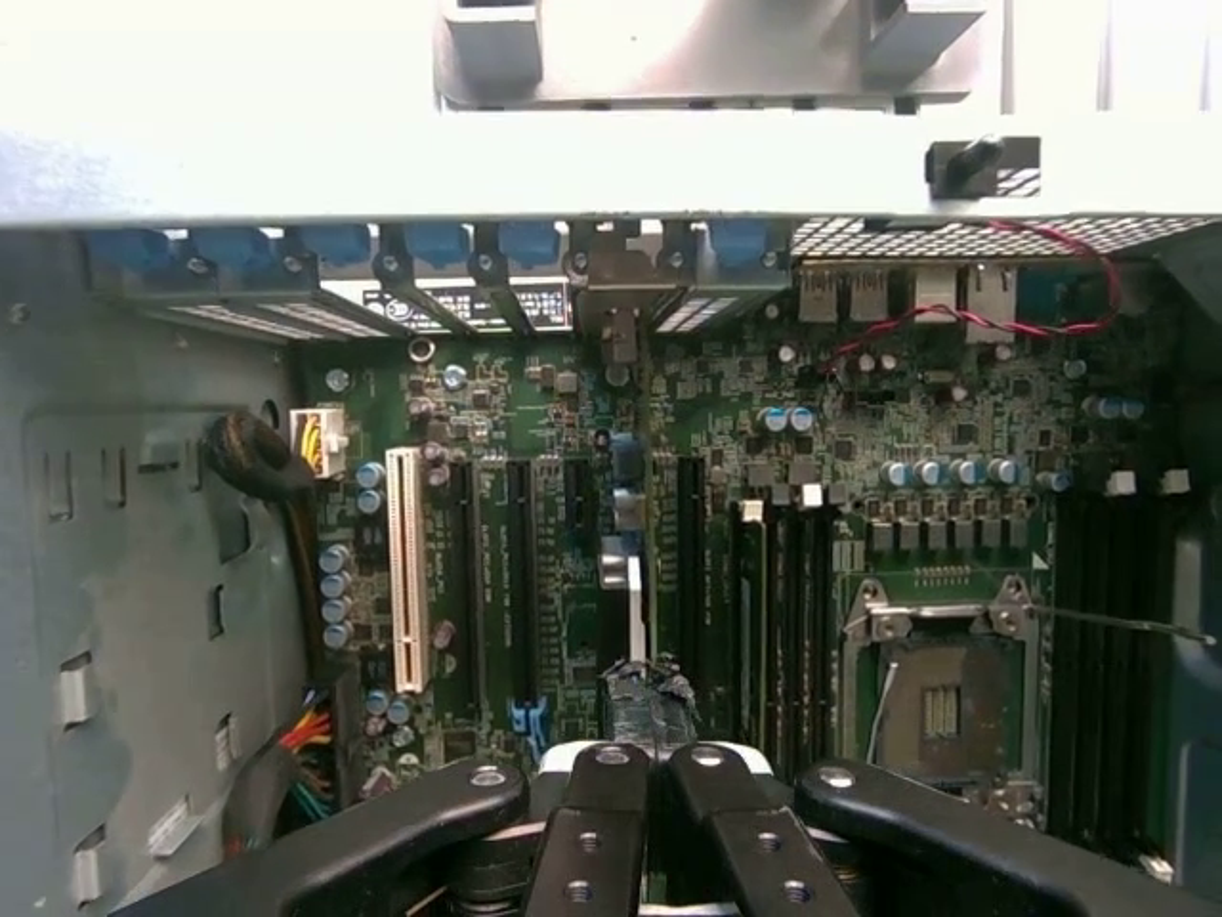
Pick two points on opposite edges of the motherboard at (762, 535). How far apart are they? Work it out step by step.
Actual span ≈ 27.7 cm
Edge pixels: (320, 513), (1062, 551)
Span in pixels = √((1062 − 320)² + (551 − 513)²) = 743 px
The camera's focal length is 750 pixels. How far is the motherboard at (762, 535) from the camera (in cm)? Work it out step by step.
Distance from the camera = focal length × actual span ÷ span in pixels = 750 × 27.7 ÷ 743 = 28.0 cm
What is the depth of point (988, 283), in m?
0.24
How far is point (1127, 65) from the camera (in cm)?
29.0
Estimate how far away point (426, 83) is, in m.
0.28
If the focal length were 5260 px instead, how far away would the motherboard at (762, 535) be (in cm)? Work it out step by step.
Distance from the camera = focal length × actual span ÷ span in pixels = 5260 × 27.7 ÷ 743 = 196.1 cm
